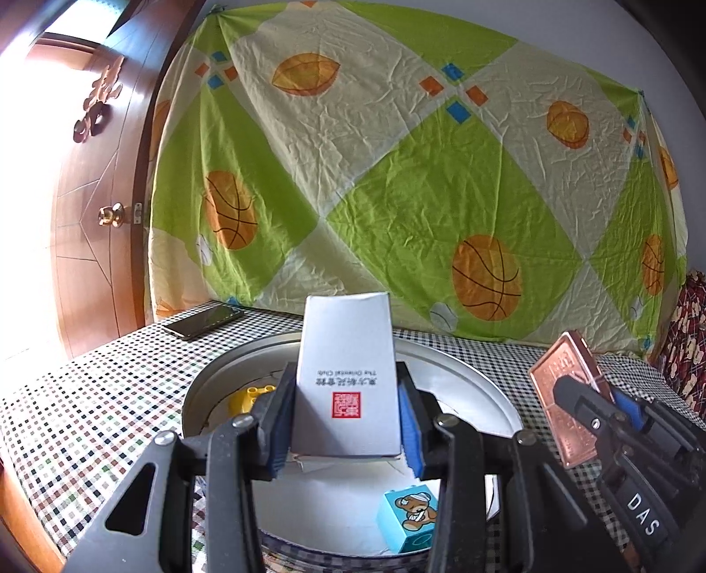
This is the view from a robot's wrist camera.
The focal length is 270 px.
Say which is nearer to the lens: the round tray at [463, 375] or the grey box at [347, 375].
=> The grey box.
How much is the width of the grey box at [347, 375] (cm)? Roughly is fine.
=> ~4 cm.
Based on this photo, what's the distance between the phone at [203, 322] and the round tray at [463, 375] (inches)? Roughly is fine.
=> ~17 in.
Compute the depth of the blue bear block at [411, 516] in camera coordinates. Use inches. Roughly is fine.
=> ~5 in.
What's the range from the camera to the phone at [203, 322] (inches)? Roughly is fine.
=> ~17 in.
